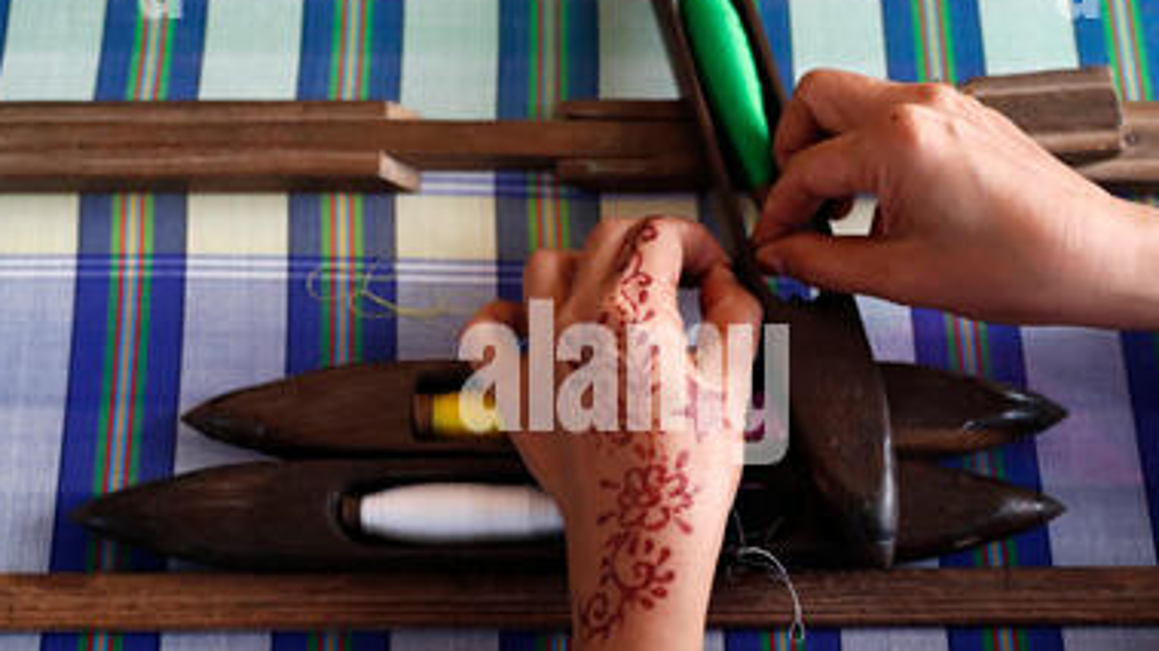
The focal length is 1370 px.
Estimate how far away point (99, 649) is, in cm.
63.9
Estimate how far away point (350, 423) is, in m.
0.639
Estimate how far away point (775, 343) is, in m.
0.610
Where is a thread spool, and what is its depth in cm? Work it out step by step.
Position in the image: (454, 514)
Edges: (344, 514), (561, 514)
Span in pixels = 561 - 344 = 217 px
True span ≈ 9.8 cm
Distance = focal length · true span / span in pixels = 1370 · 9.8 / 217 = 61.9 cm
